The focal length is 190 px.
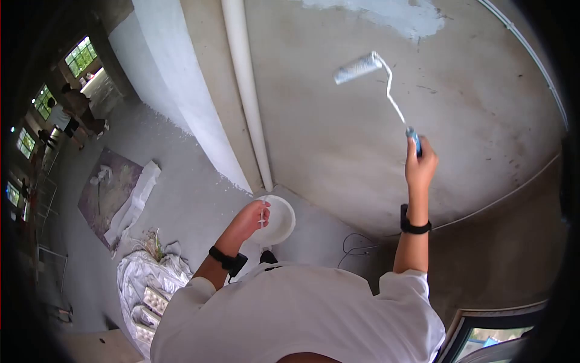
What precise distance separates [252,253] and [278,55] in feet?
3.936

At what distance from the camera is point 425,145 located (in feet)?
1.041

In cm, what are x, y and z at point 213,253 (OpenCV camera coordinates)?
(-18.6, 17.7, 39.6)

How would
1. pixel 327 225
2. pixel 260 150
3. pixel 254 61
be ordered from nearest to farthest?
pixel 254 61
pixel 260 150
pixel 327 225

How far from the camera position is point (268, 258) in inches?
50.39

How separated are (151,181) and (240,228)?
5.544ft

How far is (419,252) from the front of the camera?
1.152ft

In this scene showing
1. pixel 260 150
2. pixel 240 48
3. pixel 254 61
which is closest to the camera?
pixel 240 48

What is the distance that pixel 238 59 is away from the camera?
0.581 m

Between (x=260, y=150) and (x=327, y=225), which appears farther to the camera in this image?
(x=327, y=225)

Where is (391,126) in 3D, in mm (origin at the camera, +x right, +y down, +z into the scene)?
(341, -179, 543)

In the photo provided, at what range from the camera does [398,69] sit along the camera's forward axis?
38.8 centimetres

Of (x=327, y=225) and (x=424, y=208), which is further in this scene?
(x=327, y=225)

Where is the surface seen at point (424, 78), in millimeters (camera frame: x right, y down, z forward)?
(370, -281, 358)

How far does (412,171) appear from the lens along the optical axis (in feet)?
1.123

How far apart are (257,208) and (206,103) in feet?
1.814

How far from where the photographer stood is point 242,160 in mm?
1175

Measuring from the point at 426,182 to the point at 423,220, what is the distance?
9.3cm

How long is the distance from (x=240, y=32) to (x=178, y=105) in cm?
69.6

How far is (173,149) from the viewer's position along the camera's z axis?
1787 mm

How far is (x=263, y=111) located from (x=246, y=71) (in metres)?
0.267

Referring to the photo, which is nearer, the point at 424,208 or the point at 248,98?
the point at 424,208

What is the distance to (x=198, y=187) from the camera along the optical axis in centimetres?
161.9
